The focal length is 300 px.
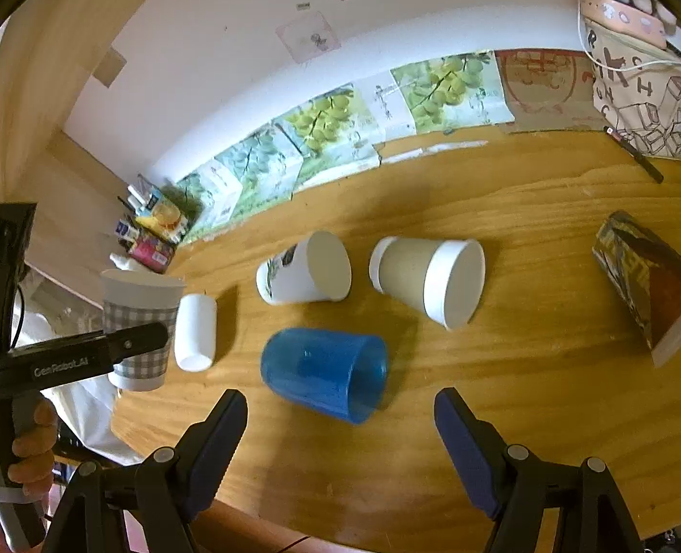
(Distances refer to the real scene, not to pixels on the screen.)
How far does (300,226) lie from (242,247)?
116 mm

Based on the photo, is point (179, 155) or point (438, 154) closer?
point (438, 154)

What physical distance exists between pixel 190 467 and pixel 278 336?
193mm

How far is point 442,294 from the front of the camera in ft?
0.646

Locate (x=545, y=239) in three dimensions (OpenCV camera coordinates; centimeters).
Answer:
(19.6, -4.2, 23.6)

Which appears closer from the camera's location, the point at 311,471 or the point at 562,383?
the point at 562,383

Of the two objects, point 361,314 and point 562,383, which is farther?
point 361,314

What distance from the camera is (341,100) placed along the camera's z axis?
0.411m

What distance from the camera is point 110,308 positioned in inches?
6.36

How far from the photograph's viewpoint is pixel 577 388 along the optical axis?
161 mm

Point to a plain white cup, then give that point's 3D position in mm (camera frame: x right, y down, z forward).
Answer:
(196, 332), at (-180, 66, 336)

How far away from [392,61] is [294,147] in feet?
0.764

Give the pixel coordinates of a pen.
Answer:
(636, 153)

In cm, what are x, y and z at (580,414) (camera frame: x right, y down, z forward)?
(18.1, 9.6, 15.0)

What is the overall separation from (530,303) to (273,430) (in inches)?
10.76

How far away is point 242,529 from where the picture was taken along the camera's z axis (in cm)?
83.5

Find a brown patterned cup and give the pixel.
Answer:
[650, 292]

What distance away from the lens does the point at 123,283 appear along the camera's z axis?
0.532ft

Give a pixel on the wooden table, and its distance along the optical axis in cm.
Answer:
[506, 407], 18.5 cm

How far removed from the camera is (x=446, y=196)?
0.320m

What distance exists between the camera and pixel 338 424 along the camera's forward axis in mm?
242

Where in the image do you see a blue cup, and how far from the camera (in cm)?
(322, 373), 21.1 cm
